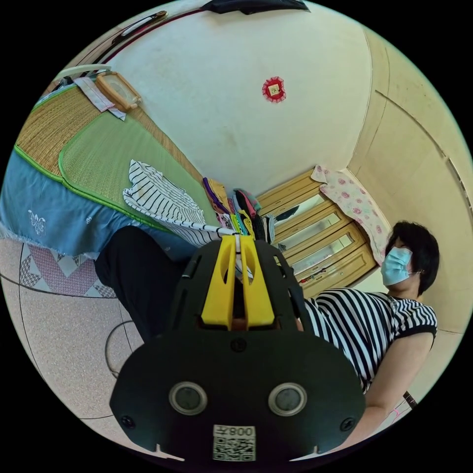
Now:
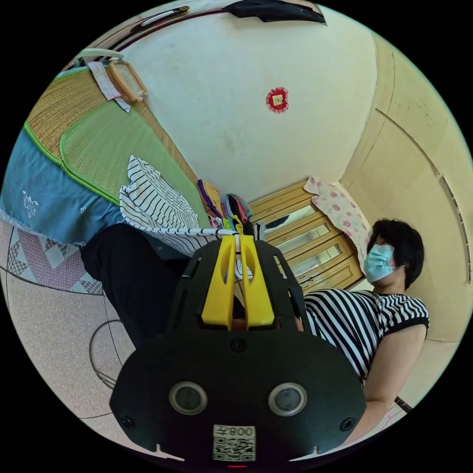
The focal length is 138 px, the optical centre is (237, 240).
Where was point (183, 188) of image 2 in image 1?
[187, 187]
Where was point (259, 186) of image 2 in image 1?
[265, 179]
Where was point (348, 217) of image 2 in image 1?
[358, 204]
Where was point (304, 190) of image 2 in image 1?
[311, 179]
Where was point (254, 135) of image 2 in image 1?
[255, 128]
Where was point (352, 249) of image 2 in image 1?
[364, 237]
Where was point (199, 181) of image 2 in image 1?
[204, 179]
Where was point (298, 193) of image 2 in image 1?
[306, 182]
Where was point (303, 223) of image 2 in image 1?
[313, 213]
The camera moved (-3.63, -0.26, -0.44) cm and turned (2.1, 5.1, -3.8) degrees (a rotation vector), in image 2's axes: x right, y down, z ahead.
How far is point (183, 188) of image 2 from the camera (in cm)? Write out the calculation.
In image 1: (187, 187)
Lens distortion: too large to triangulate
Depth ≈ 121.6 cm
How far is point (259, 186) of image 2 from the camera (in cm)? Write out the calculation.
In image 1: (265, 179)
Lens distortion: small
Without the rotation = (265, 179) rotated by (-2.1, -5.1, 3.8) degrees = (256, 187)
Disparity in x = 256 - 259 = -3 px, too small to triangulate
Depth ≈ 280.3 cm
